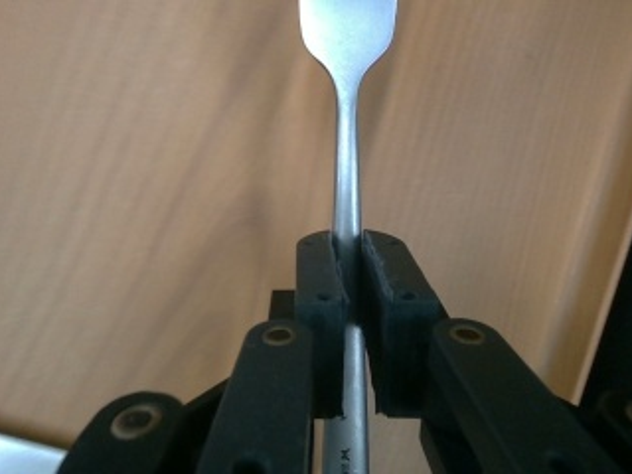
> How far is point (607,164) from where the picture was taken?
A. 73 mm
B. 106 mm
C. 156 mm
C
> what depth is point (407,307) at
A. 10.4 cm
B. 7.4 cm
B
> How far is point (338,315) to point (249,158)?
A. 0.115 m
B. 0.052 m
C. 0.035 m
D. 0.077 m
D
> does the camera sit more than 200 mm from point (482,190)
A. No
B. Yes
A
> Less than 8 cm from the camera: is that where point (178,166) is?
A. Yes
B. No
B
